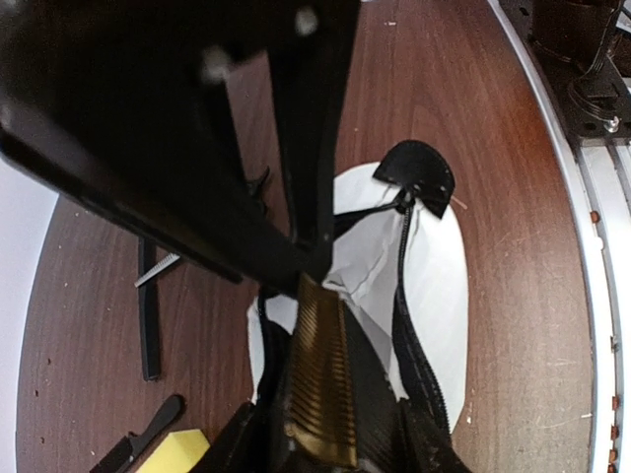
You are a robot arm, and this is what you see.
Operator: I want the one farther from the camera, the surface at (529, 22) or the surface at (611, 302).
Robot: the surface at (529, 22)
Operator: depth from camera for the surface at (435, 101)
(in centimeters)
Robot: about 22.9 cm
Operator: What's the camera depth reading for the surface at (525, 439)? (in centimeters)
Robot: about 13.5 cm
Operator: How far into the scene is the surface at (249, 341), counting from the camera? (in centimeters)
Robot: about 21.4 cm
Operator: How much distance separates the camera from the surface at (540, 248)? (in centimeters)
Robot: about 16.7 cm
